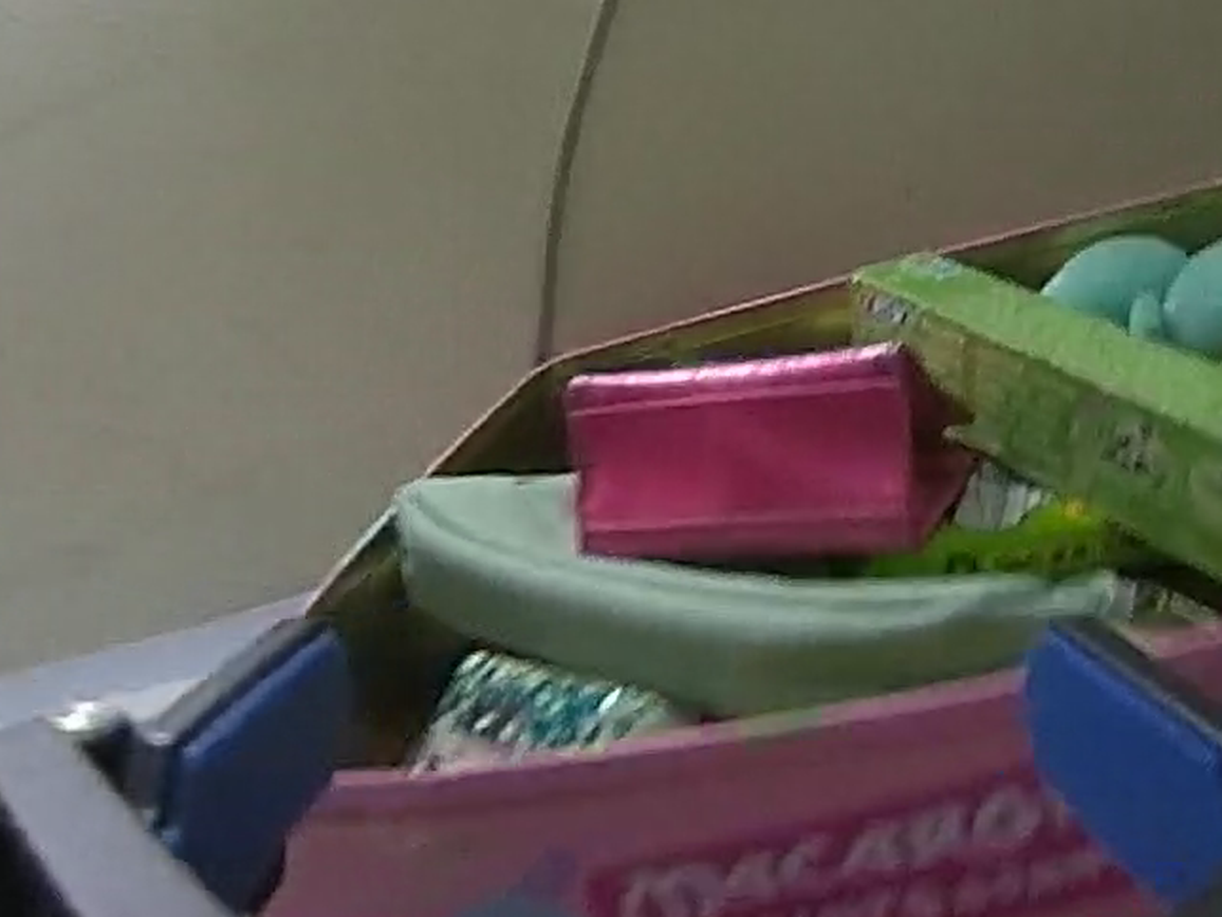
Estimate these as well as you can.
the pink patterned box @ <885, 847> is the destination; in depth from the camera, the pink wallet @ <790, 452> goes closer
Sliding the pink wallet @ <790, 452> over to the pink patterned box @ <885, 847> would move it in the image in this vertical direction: down.
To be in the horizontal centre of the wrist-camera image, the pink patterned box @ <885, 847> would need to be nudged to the left.
